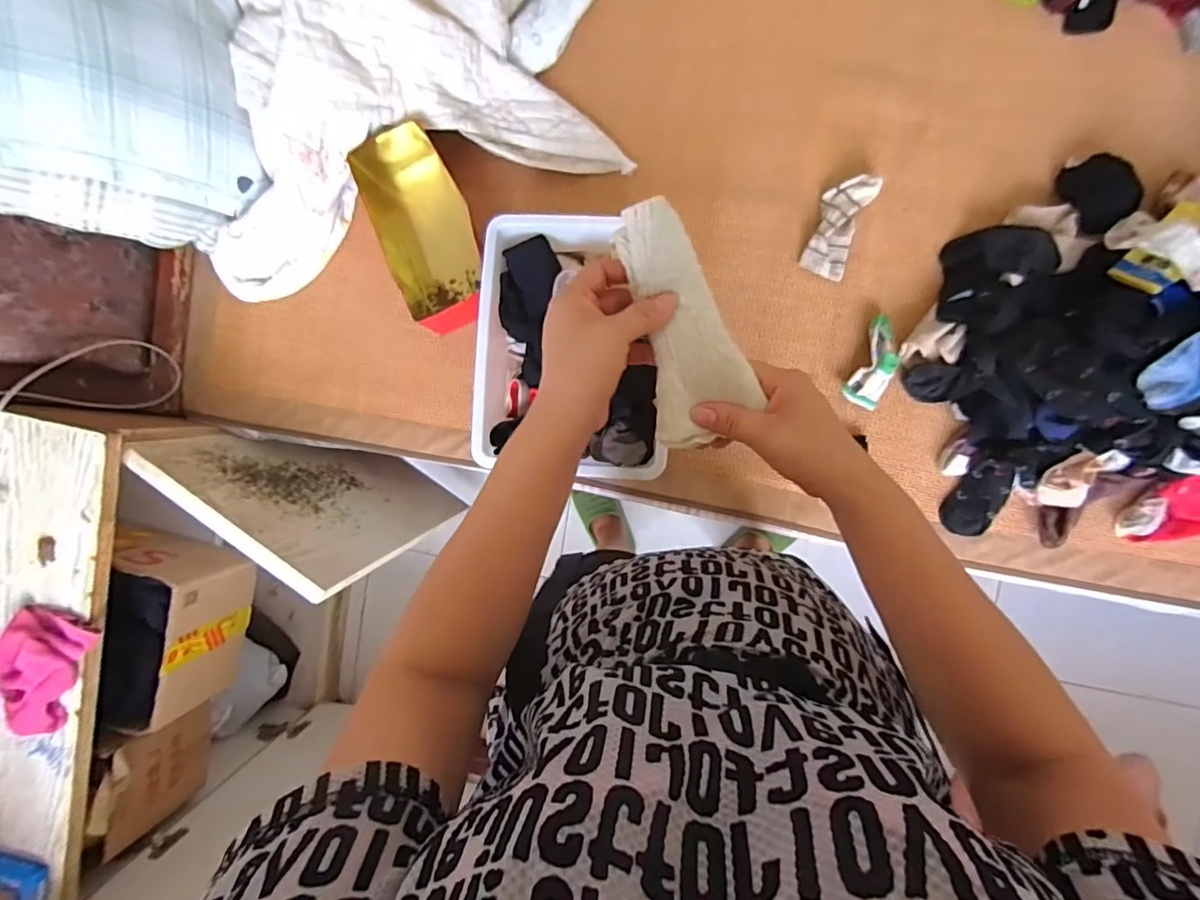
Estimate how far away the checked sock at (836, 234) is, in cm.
80.4
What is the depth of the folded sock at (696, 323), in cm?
37.4
